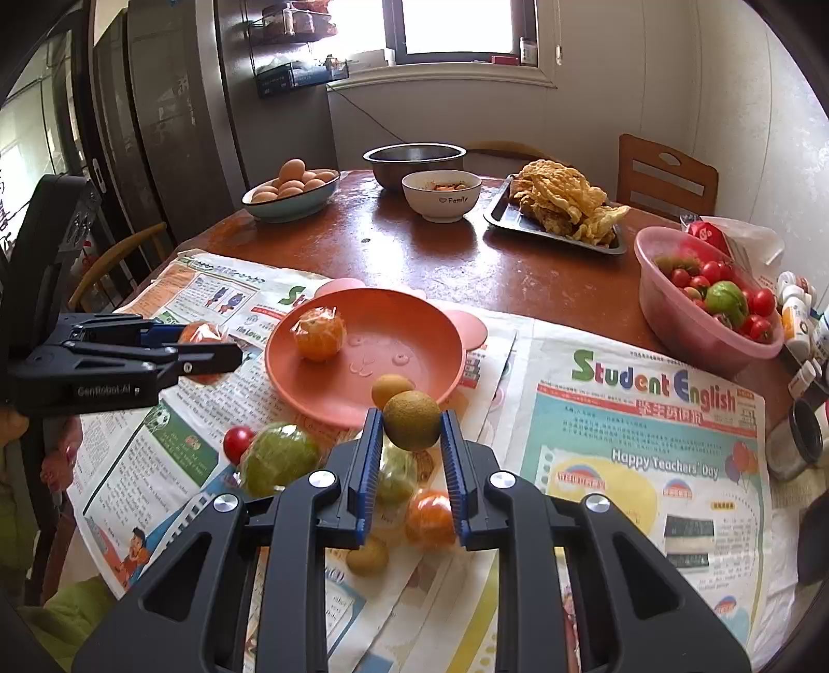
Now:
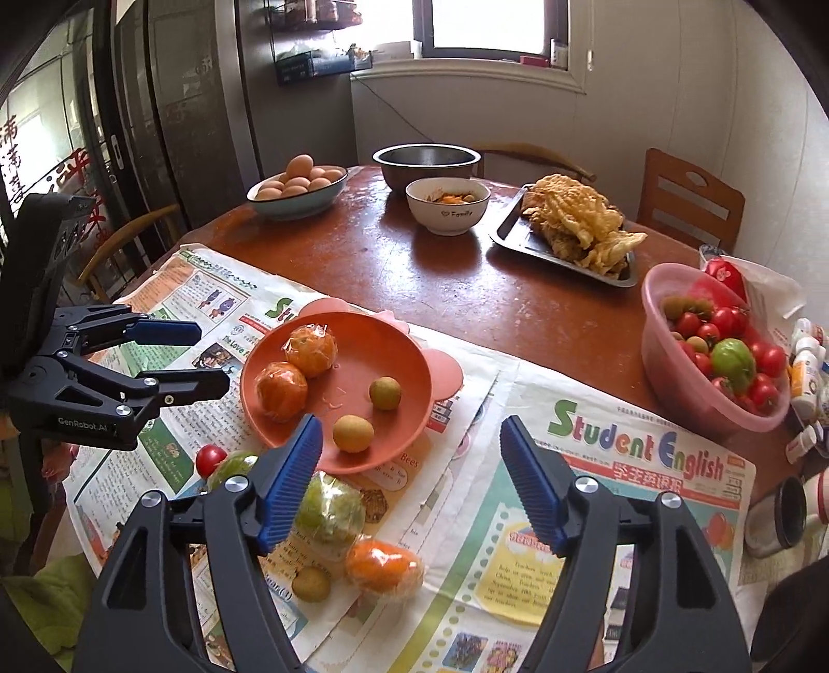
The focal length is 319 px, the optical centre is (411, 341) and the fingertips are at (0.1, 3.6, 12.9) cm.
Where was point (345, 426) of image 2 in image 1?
[384, 384]
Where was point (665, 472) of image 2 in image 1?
[684, 406]
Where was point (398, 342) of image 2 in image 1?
[420, 310]
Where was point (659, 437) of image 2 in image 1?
[672, 375]
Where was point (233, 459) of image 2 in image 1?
[268, 432]
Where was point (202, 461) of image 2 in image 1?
[231, 443]
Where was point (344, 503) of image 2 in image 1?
[397, 455]
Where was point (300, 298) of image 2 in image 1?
[312, 284]
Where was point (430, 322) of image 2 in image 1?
[443, 295]
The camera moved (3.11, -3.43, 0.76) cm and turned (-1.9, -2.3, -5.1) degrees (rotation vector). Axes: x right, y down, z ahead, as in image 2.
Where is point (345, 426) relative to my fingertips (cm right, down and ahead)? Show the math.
In image 1: (384, 384)
Lens distortion: small
Without the rotation = (384, 384) rotated by (1.9, 2.3, 5.1) degrees = (394, 371)
Shift in y = 371 - 426 = -55 px
Pixels from centre = 371 - 341 = 30 px
Depth = (focal length * move down - pixels from centre * move ahead) / shift = (319 * (-3.43) - 30 * 0.76) / (-55) = (-1094.17 - 22.8) / (-55) = -1116.97 / (-55) = 20.3 cm
Right of the camera ~ -4.3 cm
Down from the camera ~ 5.6 cm
From the fingertips = (right, down, depth) - fingertips = (-4.3, 5.6, 20.3) - (0.1, 3.6, 12.9) = (-4.4, 2.0, 7.4) cm
Between the fingers? no
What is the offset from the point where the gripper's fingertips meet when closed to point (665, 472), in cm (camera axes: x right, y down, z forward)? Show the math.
In image 1: (684, 406)
Lens distortion: too large to triangulate
Depth by eye ~ 17.0 cm
Right of the camera ~ 19.5 cm
Down from the camera ~ 10.1 cm
From the fingertips = (right, down, depth) - fingertips = (19.5, 10.1, 17.0) - (0.1, 3.6, 12.9) = (19.4, 6.5, 4.1) cm
Between the fingers? no
